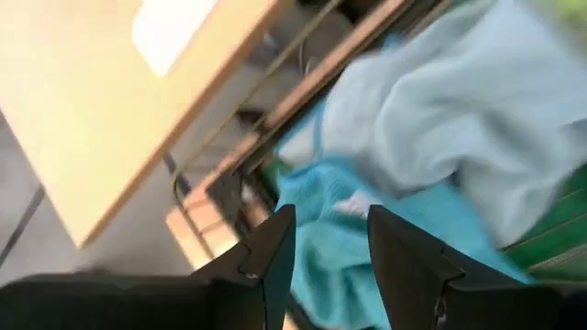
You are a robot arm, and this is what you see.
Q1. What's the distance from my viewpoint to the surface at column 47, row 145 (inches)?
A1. 21.5

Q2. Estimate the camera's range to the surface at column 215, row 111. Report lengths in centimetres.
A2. 39.3

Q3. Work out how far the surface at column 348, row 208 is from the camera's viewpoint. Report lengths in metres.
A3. 0.214

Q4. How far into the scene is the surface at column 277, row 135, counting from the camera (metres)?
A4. 0.337

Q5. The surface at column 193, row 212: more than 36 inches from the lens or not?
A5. no

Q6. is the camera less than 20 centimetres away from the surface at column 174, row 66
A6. no

